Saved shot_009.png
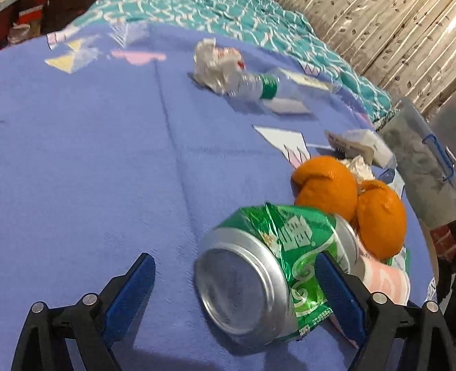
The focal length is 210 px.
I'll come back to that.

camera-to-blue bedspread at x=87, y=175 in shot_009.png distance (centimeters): 13.2
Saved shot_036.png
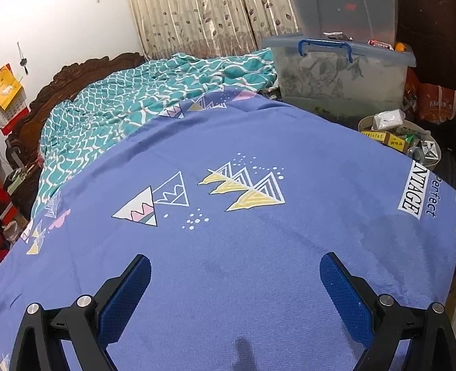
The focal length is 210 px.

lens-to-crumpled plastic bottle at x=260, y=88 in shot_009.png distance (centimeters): 24.5
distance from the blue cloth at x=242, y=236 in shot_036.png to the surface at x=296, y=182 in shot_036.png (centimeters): 11.4
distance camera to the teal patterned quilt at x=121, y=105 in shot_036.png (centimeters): 118.6
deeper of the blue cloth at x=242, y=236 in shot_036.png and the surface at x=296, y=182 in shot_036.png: surface at x=296, y=182 in shot_036.png
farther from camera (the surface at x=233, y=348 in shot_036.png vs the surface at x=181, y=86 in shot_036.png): surface at x=181, y=86 in shot_036.png
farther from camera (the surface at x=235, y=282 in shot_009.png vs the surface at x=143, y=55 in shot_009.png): surface at x=143, y=55 in shot_009.png
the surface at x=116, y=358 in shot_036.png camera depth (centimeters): 14.9
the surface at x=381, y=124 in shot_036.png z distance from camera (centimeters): 32.7
